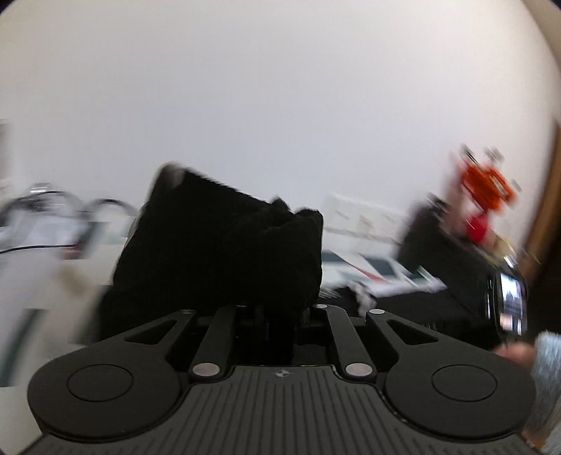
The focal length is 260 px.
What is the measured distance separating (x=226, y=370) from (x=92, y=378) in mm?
37

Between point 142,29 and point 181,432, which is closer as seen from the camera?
point 181,432

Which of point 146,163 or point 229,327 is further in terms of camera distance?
point 146,163

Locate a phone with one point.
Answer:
(508, 297)

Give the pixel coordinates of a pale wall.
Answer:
(281, 105)

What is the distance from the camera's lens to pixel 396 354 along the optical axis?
6.6 centimetres

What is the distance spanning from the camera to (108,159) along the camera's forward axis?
47.8 centimetres

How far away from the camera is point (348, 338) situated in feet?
0.252

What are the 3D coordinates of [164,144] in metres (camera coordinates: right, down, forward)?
(-0.258, -0.196, 0.505)

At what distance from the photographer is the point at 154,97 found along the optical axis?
46.6cm

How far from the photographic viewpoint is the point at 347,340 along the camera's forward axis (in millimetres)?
76

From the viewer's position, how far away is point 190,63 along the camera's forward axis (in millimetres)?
462

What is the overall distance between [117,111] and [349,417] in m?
0.643

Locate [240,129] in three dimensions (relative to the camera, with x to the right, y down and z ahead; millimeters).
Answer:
(-95, -231, 539)

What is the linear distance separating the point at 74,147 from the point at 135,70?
22.6 centimetres

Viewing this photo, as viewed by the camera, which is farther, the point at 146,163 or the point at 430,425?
the point at 146,163

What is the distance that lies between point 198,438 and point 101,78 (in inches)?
26.58

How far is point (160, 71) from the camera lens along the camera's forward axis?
0.452 m

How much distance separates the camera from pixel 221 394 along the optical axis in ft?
0.168
